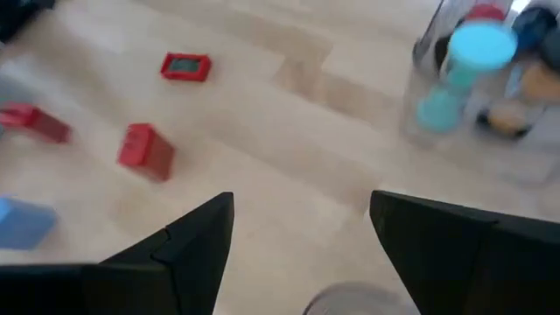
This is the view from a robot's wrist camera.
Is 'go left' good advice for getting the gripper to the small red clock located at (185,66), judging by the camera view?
yes
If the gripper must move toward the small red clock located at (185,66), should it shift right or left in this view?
left
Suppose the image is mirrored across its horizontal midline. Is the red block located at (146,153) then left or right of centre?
left
